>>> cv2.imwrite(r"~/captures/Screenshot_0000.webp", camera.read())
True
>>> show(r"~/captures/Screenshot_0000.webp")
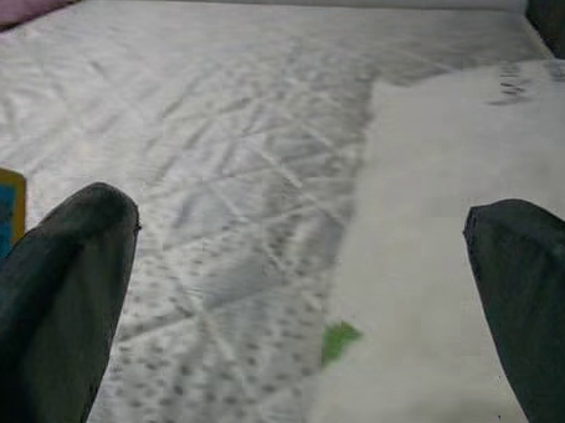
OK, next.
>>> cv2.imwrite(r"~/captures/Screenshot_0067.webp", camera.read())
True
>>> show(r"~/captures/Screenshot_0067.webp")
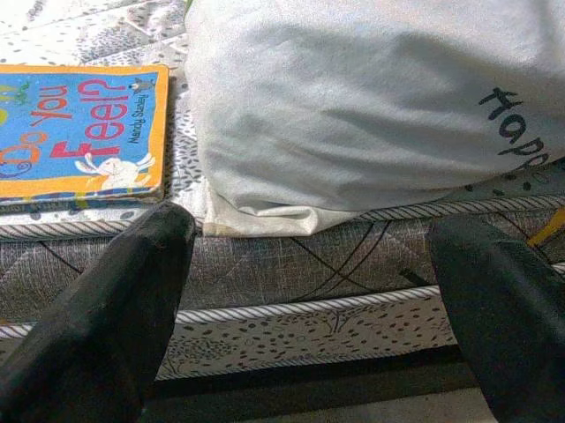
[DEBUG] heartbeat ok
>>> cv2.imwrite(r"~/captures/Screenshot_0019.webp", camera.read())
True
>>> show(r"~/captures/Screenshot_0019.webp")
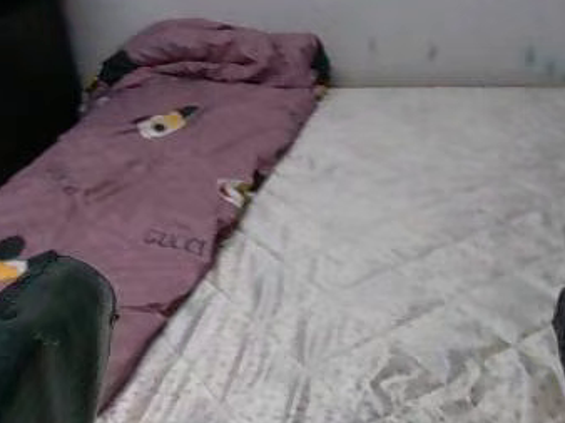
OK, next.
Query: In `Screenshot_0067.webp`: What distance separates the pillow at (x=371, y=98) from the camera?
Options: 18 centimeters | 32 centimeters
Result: 18 centimeters
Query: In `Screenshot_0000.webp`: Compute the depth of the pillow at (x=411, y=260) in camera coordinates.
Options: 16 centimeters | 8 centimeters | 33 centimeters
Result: 33 centimeters
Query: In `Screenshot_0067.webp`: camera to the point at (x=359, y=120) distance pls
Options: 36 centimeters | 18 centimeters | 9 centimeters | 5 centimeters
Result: 18 centimeters
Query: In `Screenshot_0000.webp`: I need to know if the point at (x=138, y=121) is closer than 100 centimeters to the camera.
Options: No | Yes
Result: Yes
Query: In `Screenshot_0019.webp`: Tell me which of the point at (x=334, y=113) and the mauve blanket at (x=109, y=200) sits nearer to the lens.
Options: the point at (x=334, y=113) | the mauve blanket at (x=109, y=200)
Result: the mauve blanket at (x=109, y=200)
